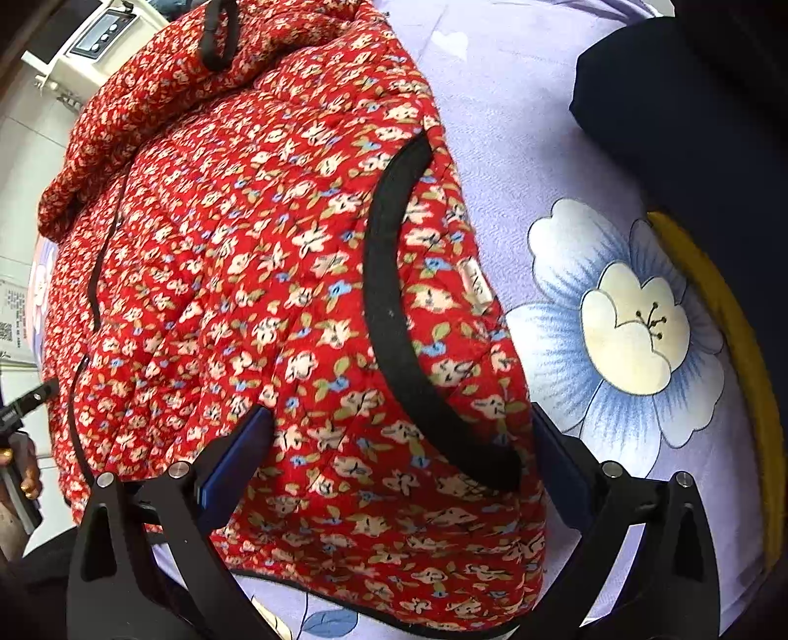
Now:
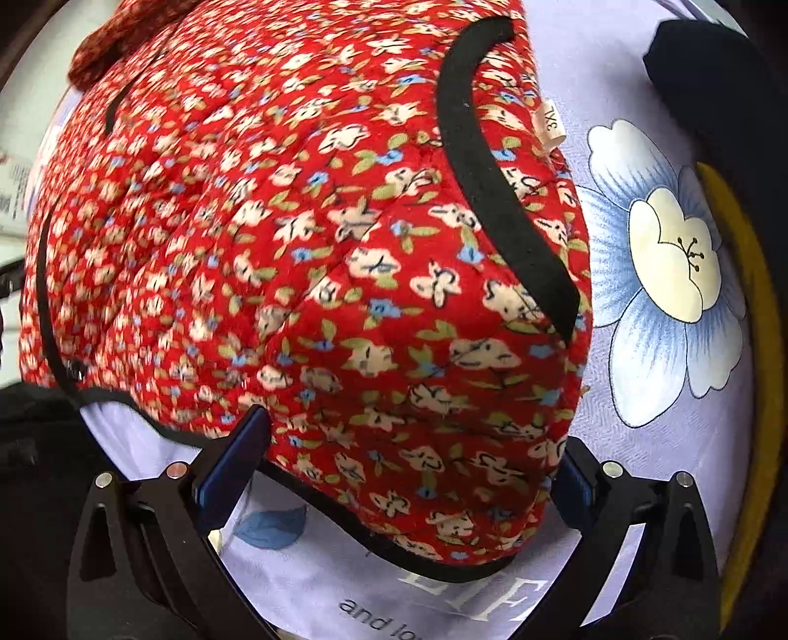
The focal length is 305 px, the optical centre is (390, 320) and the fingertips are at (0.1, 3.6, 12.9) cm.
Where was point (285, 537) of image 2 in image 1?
[344, 626]
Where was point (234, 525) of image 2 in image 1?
[301, 623]
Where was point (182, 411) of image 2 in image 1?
[234, 558]
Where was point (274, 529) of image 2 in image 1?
[334, 622]
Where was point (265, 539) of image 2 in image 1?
[328, 630]
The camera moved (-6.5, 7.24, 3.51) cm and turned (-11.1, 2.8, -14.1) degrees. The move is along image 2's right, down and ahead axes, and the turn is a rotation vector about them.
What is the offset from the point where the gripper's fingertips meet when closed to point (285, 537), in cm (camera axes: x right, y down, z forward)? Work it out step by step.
In image 1: (344, 626)
Lens distortion: too large to triangulate
Depth by eye ≈ 13.9 cm
Right of the camera ≈ -6.3 cm
Down from the camera ≈ 13.0 cm
Offset = (right, down, depth) - fingertips = (-6.3, 13.0, 13.9) - (0.1, 3.6, 12.9) = (-6.4, 9.4, 1.0) cm
Would closing now pinch that exact spot? no
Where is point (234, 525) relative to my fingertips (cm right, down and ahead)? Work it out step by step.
In image 1: (301, 623)
Lens distortion: too large to triangulate
Depth by eye ≈ 14.7 cm
Right of the camera ≈ -10.4 cm
Down from the camera ≈ 13.6 cm
Offset = (right, down, depth) - fingertips = (-10.4, 13.6, 14.7) - (0.1, 3.6, 12.9) = (-10.5, 10.0, 1.8) cm
Would closing now pinch that exact spot? no
